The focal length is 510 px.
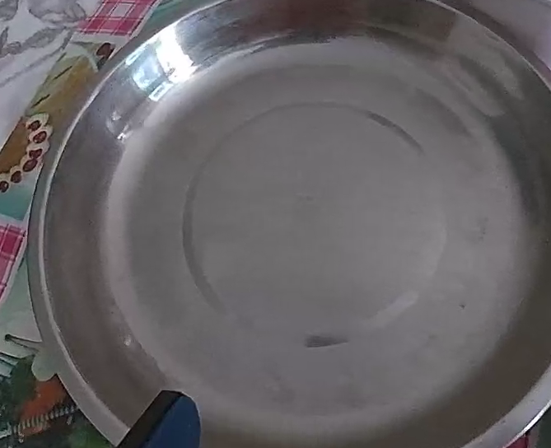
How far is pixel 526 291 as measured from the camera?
184 millimetres

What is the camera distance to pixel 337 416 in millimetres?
180

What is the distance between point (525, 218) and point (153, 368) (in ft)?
0.56

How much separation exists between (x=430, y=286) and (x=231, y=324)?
8.2 centimetres

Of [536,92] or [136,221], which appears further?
[136,221]

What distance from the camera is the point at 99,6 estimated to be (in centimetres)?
30.4

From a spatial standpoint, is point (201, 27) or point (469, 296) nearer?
point (469, 296)

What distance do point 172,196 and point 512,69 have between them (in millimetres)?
165

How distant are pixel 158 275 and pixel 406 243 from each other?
107 mm

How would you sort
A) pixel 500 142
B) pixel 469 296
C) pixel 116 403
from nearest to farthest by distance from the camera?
pixel 116 403 < pixel 469 296 < pixel 500 142

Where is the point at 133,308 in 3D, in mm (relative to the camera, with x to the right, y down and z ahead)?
(-62, 35, 210)

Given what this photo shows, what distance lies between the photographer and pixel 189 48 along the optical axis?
240 millimetres

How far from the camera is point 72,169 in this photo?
0.703 feet

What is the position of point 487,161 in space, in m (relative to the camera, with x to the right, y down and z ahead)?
(0.095, -0.030, 0.214)

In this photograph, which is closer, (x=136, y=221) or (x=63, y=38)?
(x=136, y=221)

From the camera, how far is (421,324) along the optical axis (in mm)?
191

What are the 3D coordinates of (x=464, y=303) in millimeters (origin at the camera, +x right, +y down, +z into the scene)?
(75, 32, 191)

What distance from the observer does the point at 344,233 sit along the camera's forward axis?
211 millimetres

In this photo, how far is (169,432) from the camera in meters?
0.10

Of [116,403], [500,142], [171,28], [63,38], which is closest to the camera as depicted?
[116,403]

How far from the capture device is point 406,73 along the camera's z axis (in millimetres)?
238

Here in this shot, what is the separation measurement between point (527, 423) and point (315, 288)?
0.323ft

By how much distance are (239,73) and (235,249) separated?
93mm
